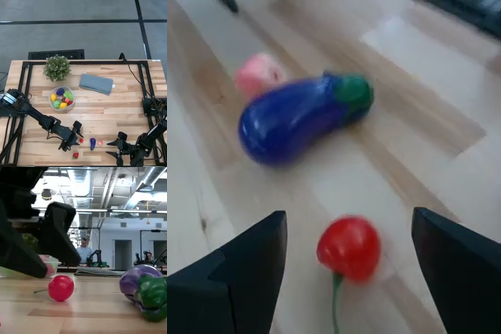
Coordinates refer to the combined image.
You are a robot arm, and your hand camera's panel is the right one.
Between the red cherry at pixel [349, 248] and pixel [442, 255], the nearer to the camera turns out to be pixel [442, 255].
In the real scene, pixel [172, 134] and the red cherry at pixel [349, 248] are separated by 154 mm, point to point.
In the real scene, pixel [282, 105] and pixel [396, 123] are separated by 64 mm, point to point.
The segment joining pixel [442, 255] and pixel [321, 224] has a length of 71 mm.
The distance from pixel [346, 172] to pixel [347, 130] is 28 mm.
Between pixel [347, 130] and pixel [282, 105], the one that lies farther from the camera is pixel [347, 130].
